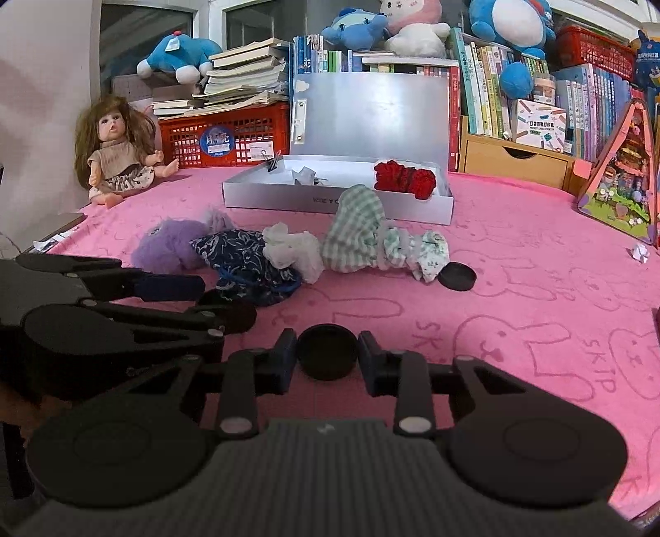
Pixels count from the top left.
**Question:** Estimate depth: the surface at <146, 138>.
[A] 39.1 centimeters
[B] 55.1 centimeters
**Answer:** B

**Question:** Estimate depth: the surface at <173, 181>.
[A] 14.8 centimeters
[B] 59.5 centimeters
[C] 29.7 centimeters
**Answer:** B

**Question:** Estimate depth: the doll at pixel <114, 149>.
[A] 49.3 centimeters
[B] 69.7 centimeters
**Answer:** A

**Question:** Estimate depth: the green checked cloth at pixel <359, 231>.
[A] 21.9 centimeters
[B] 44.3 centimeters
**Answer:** A

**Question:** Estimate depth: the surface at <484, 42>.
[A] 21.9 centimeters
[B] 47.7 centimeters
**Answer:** B

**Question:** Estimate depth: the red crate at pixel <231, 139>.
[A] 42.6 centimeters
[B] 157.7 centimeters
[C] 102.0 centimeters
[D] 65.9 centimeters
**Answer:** D

